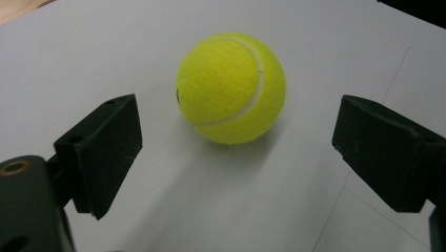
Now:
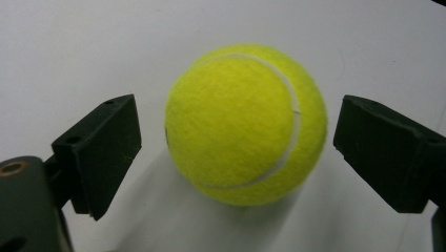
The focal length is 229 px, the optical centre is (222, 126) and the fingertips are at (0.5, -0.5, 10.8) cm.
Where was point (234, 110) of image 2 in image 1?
[221, 69]
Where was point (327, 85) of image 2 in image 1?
[298, 71]
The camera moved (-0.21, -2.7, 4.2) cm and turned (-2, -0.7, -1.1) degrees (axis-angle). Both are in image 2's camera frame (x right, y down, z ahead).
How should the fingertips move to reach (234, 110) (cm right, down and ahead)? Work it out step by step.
Same point in image 1: (221, 69)
Lens distortion: small
Corrected for the turn = (221, 69) rotated by (2, 0.7, 1.1) degrees = (225, 60)
Parallax in y = 60 - 110 = -50 px
Pixels from centre = 60 - 126 = -66 px
Depth = (focal length * move down - pixels from centre * move ahead) / parallax = (229 * (-2.7) - (-66) * 4.2) / (-50) = (-618.3 - (-277.2)) / (-50) = -341.1 / (-50) = 6.8 cm
Right of the camera = (x - centre x) * depth / focal length = (234 - 222) * 6.8 / 229 = 0.4 cm
Down from the camera = (y - centre y) * depth / focal length = (110 - 126) * 6.8 / 229 = -0.5 cm
Offset = (right, down, depth) - fingertips = (0.4, -0.5, 6.8) - (0.5, -0.5, 10.8) = (-0.1, 0.0, -4.0) cm
Is that point where the fingertips would close? maybe
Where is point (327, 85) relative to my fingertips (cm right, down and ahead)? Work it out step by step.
Same point in image 1: (298, 71)
Lens distortion: small
Corrected for the turn = (298, 71) rotated by (2, 0.7, 1.1) degrees = (303, 64)
Parallax in x = 303 - 327 = -24 px
Pixels from centre = 303 - 222 = 81 px
Depth = (focal length * move right - pixels from centre * move ahead) / parallax = (229 * (-0.21) - 81 * 4.2) / (-24) = (-48.09 - 340.2) / (-24) = -388.29 / (-24) = 16.2 cm
Right of the camera = (x - centre x) * depth / focal length = (327 - 222) * 16.2 / 229 = 7.4 cm
Down from the camera = (y - centre y) * depth / focal length = (85 - 126) * 16.2 / 229 = -2.9 cm
Offset = (right, down, depth) - fingertips = (7.4, -2.9, 16.2) - (0.5, -0.5, 10.8) = (6.9, -2.4, 5.4) cm
Is that point where the fingertips would close? no
